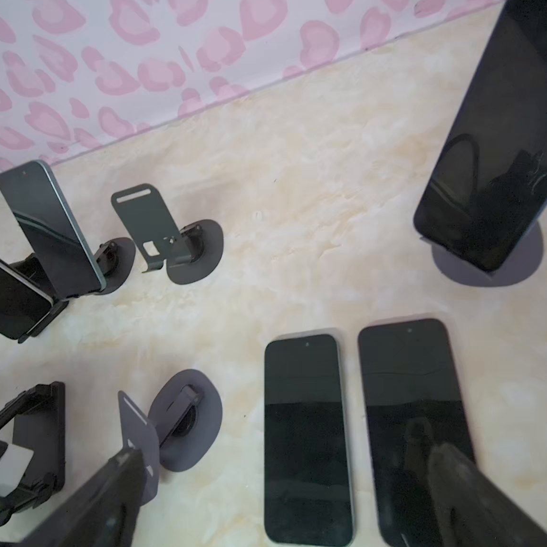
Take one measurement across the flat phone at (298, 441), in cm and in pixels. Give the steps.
Physical span ~ 7.0 cm
Edges: (264, 441), (348, 441)
Span in the image = 348 - 264 = 84 px
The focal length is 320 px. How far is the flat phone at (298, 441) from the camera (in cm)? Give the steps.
Depth = focal length * physical span / span in the image = 320 * 7.0 / 84 = 26.7 cm
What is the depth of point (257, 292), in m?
0.34
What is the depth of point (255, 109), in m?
0.46
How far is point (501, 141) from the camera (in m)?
0.19
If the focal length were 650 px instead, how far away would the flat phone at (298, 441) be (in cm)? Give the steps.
Depth = focal length * physical span / span in the image = 650 * 7.0 / 84 = 54.2 cm
